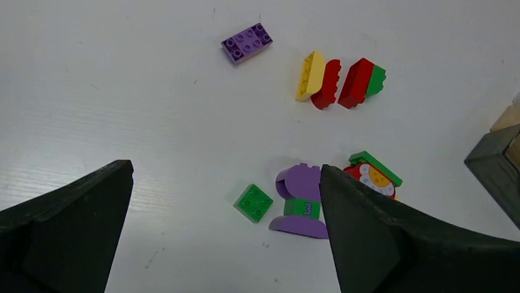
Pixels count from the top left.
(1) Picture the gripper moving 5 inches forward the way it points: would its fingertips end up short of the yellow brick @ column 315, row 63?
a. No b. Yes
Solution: b. Yes
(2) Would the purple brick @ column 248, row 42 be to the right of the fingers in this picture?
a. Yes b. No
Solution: a. Yes
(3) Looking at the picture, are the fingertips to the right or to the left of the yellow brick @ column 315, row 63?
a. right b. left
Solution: b. left
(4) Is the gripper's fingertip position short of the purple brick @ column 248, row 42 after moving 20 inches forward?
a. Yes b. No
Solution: b. No
